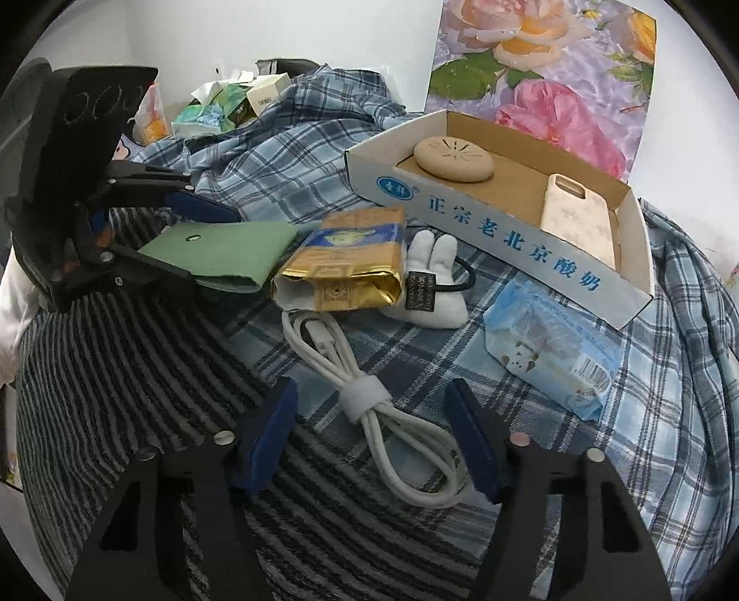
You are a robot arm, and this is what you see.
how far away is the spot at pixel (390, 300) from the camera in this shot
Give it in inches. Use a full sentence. The distance between the lens and the spot at pixel (390, 300) is 4.5 in.
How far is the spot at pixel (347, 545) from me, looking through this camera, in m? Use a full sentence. The spot at pixel (347, 545) has a depth from the camera of 0.079 m.
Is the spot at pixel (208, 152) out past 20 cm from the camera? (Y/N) Y.
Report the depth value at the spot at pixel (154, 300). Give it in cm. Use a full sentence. Measured from the camera, the spot at pixel (154, 300) is 14.2 cm away.
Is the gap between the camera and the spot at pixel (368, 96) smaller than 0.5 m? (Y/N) Y.
